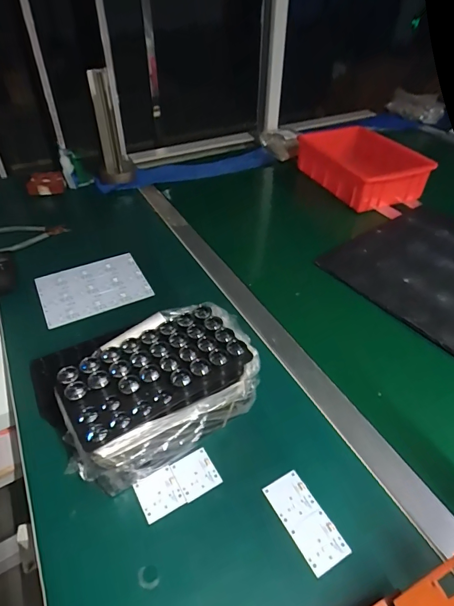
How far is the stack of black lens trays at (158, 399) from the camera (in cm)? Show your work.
Edge pixels: (44, 420), (250, 339)
Actual size ≈ 25.9 cm
Size in the image = √((250 − 44)² + (420 − 339)²) = 221 px
Focal length ≈ 390 px
Depth = focal length × actual size ÷ size in the image = 390 × 25.9 ÷ 221 = 45.7 cm
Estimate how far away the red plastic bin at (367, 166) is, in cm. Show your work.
Edge pixels: (298, 137), (420, 197)
Actual size ≈ 32.8 cm
Size in the image = √((420 − 298)² + (197 − 137)²) = 136 px
Depth = focal length × actual size ÷ size in the image = 390 × 32.8 ÷ 136 = 94.1 cm
